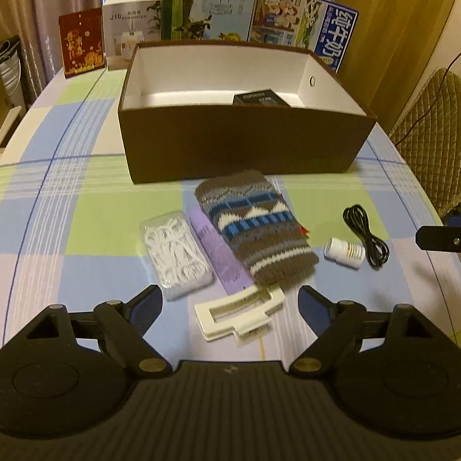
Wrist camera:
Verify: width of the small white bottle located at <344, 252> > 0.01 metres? Yes.
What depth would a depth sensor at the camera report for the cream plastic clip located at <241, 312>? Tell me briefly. I'd say 0.260 metres.
